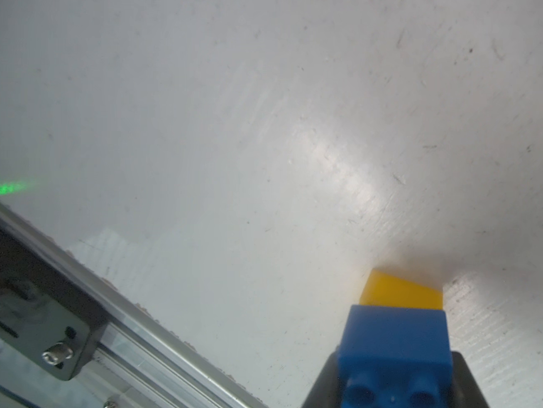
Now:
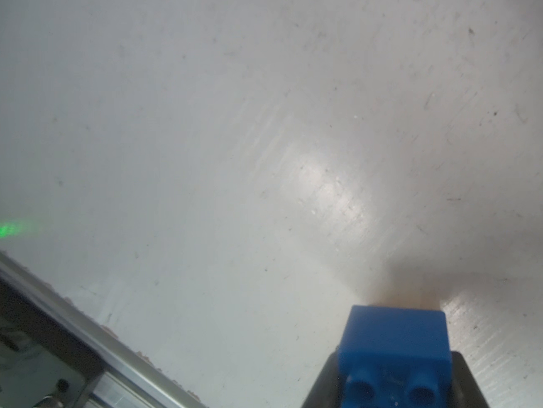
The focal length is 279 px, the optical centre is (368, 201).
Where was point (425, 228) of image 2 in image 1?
[401, 177]
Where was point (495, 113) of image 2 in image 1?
[470, 50]
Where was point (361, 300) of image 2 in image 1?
[340, 253]
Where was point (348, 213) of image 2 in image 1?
[325, 163]
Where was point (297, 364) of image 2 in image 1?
[282, 317]
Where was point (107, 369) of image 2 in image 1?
[110, 319]
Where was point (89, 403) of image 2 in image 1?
[97, 351]
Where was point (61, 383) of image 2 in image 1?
[69, 330]
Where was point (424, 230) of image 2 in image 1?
[400, 179]
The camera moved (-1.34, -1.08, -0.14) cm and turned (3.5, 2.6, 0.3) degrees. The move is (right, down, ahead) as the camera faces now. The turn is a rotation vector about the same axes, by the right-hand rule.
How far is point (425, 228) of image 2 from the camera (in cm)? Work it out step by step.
Same point in image 1: (401, 177)
Lens distortion: small
With the camera's turn undone = (401, 177) rotated by (-3.5, -2.6, -0.3) degrees = (388, 194)
Shift in x = 388 - 425 = -37 px
Pixels from centre = 388 - 368 = 20 px
Depth = (focal length * move right - pixels from centre * move ahead) / shift = (279 * (-1.34) - 20 * (-0.14)) / (-37) = (-373.86 - (-2.8)) / (-37) = -371.06 / (-37) = 10.0 cm
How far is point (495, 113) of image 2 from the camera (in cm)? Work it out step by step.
Same point in image 1: (470, 50)
Lens distortion: small, but non-square pixels can throw off triangulation
Estimated depth ~ 8.7 cm
